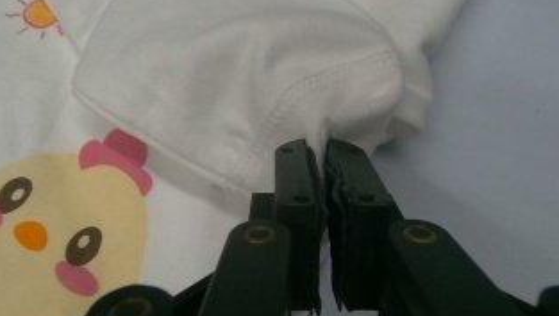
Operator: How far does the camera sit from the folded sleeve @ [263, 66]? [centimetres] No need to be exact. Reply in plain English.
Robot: Relative to the camera, the folded sleeve @ [263, 66] sits at a depth of 10 cm.
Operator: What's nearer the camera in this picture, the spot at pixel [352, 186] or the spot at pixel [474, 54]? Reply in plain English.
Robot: Of the spot at pixel [352, 186] and the spot at pixel [474, 54], the one in front from the camera's view is the spot at pixel [352, 186].
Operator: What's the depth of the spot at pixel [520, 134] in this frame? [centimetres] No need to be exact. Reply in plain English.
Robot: From where the picture was taken, the spot at pixel [520, 134] is about 13 cm away.
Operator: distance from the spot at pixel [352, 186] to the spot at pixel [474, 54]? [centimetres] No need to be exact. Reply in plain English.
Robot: Measured point to point, the spot at pixel [352, 186] and the spot at pixel [474, 54] are 9 cm apart.
